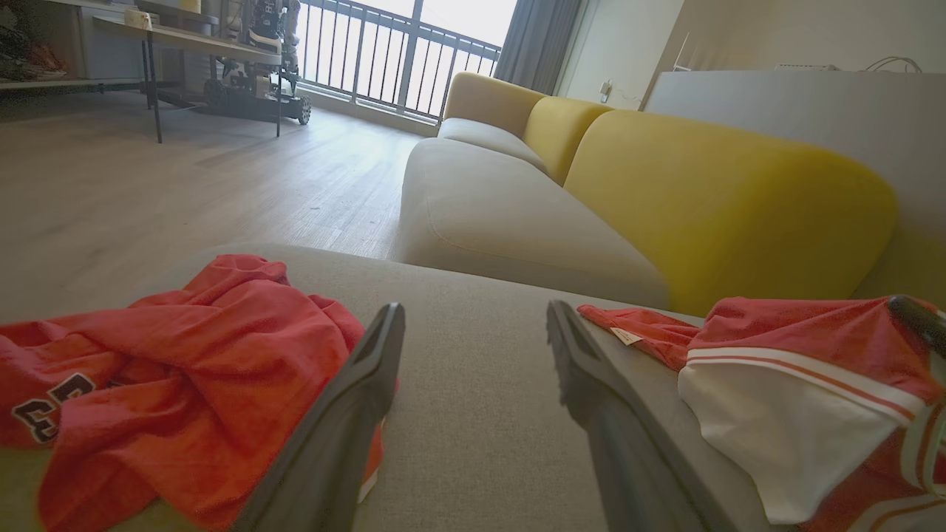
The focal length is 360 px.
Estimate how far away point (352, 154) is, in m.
2.317
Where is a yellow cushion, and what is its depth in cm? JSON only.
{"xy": [757, 215], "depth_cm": 69.4}
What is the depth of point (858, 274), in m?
0.708
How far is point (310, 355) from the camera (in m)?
0.220
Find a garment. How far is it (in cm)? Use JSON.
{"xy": [813, 392], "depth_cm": 22.9}
